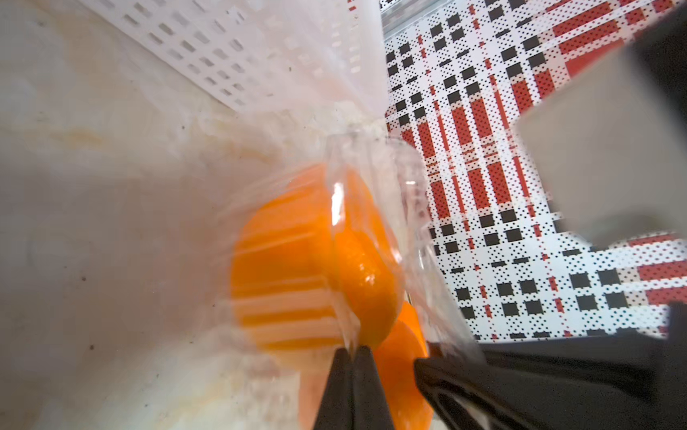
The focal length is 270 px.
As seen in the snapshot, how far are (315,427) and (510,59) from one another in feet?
1.894

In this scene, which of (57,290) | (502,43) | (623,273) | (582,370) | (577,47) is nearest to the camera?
(582,370)

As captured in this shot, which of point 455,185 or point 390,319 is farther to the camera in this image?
point 455,185

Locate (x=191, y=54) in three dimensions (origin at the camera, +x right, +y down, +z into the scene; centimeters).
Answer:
(-8.5, -8.5, 15.3)

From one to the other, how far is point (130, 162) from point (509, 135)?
513 mm

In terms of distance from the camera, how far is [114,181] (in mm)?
131

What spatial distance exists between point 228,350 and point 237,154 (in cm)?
12.0

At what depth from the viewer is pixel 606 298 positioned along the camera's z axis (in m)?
0.383

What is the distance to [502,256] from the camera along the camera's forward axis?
0.454 meters

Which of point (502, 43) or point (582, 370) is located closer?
point (582, 370)

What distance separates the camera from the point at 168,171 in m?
0.153

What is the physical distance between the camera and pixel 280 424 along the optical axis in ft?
0.588

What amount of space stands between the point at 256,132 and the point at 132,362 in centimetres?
15.6

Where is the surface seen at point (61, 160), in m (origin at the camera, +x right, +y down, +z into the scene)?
(-0.119, -0.022, 0.117)

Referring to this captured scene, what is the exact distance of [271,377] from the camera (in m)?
0.181

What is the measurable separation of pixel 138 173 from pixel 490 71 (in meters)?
0.543

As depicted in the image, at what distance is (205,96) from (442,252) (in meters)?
0.448

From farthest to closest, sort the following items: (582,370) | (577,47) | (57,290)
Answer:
(577,47) → (57,290) → (582,370)

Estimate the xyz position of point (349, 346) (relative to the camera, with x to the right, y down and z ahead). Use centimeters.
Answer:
(0.3, 4.7, 10.6)

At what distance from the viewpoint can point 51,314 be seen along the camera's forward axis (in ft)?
0.348

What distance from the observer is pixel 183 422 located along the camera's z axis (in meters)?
0.135

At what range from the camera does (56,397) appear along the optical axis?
0.103 m

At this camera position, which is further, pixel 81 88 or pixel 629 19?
pixel 629 19
